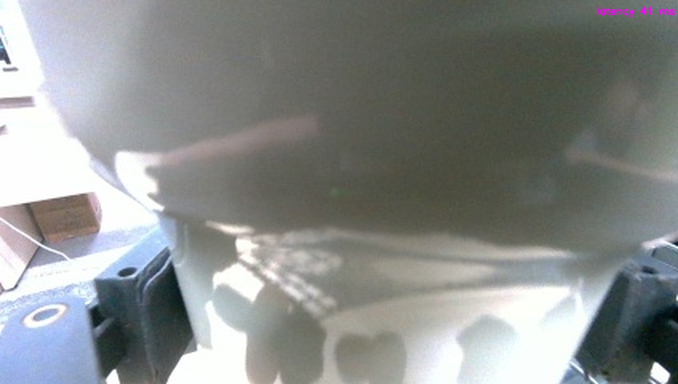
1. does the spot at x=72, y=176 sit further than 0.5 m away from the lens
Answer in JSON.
{"estimate": true}
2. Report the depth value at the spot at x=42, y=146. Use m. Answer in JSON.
{"estimate_m": 1.15}
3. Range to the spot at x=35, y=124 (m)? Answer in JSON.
{"estimate_m": 1.12}
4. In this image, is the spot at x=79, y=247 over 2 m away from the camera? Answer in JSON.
{"estimate": false}
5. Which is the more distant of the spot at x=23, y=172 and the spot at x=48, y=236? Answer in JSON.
{"estimate": "spot at x=48, y=236"}
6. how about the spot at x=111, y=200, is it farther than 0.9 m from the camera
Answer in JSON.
{"estimate": true}
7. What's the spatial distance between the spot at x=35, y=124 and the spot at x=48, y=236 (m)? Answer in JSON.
{"estimate_m": 0.67}
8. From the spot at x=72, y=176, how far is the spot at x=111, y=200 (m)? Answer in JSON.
{"estimate_m": 0.78}
